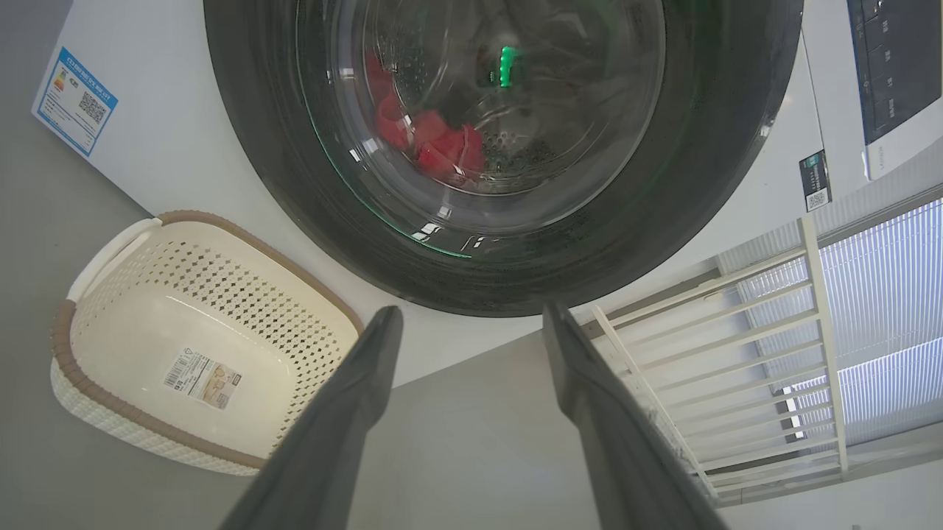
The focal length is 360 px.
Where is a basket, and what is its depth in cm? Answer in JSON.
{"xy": [204, 336], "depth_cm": 45.9}
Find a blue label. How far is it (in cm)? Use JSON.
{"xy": [76, 105], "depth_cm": 37.8}
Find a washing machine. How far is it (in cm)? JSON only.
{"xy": [492, 155], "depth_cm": 44.5}
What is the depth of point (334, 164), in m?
0.358
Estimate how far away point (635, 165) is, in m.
0.340
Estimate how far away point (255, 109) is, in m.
0.323
